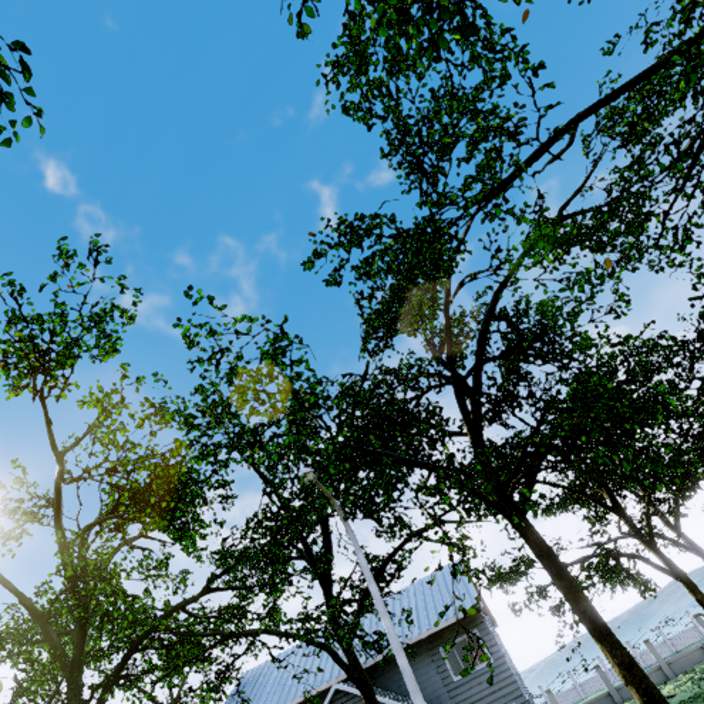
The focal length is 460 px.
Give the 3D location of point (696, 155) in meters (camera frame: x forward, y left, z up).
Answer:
(8.07, -5.86, 3.35)

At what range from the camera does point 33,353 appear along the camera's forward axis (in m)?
10.3

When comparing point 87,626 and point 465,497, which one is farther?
point 465,497

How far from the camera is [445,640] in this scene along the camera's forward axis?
21.5 m

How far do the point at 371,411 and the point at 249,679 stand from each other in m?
23.4

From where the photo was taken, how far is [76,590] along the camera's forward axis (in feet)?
40.9

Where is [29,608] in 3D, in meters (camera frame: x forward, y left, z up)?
(13.16, 9.72, -7.68)

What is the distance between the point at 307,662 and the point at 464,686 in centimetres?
898

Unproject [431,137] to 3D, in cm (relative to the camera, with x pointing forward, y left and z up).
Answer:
(637, -108, 295)

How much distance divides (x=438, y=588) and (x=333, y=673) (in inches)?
281

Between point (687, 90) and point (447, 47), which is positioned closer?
point (447, 47)

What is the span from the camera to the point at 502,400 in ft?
51.6

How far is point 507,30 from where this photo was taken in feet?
26.5

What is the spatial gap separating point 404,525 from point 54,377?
12120 millimetres

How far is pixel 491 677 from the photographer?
232 inches

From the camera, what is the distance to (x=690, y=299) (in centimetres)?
781

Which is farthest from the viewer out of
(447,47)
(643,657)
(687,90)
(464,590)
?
(643,657)

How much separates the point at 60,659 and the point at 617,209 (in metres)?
19.1

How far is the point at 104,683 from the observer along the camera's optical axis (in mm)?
11829

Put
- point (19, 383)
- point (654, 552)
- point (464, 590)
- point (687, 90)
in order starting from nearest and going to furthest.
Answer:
point (687, 90) → point (19, 383) → point (654, 552) → point (464, 590)

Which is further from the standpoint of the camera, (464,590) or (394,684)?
(464,590)

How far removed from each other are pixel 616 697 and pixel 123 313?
112ft

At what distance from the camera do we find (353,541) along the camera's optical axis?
39.0 feet
